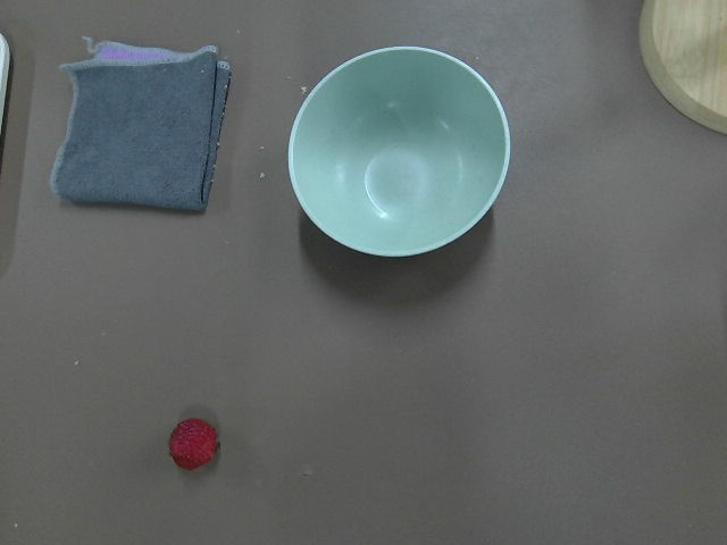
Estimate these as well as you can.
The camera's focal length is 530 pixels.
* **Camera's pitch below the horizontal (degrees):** 77 deg
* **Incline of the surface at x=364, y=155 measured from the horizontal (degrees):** 24 deg
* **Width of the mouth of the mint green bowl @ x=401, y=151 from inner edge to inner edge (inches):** 5.0 inches
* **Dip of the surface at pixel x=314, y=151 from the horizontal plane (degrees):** 61 deg
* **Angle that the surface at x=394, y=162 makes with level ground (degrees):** 3 deg
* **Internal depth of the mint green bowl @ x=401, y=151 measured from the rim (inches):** 1.9 inches
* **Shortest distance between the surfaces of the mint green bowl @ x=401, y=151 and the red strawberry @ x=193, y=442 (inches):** 5.8 inches
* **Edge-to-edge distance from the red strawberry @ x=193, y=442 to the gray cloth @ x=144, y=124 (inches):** 5.8 inches
